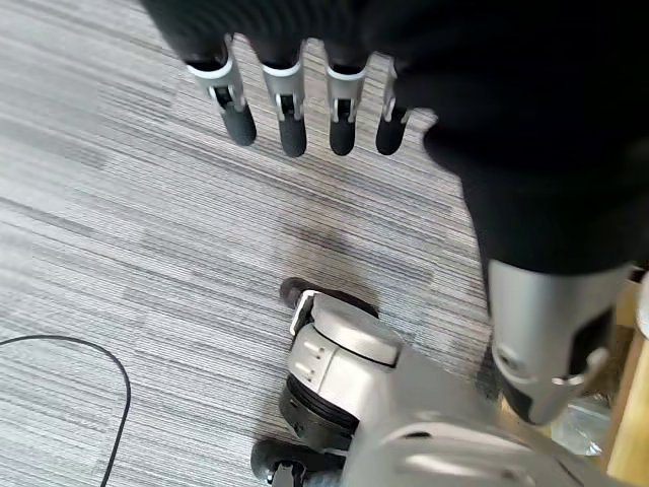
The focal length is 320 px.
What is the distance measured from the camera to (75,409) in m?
0.569

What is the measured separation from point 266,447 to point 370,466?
0.515 meters

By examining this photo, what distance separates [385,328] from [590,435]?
46.5 cm

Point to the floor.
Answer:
(122, 232)

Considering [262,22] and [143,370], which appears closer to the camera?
[262,22]

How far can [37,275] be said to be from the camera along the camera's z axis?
0.561 metres

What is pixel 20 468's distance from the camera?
1.838 ft

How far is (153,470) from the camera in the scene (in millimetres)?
578

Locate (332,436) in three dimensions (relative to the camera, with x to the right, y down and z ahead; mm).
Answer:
(0, 137, 249)

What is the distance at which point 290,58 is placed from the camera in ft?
0.369

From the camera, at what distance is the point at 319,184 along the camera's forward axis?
60.4 cm

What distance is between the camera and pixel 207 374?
23.07 inches

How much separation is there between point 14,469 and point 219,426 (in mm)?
373

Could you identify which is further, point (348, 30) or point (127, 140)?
point (127, 140)

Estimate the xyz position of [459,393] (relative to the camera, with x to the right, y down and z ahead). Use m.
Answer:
(0.068, 0.070, 0.170)

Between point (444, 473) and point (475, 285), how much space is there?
58.0cm

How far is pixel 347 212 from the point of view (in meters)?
0.608
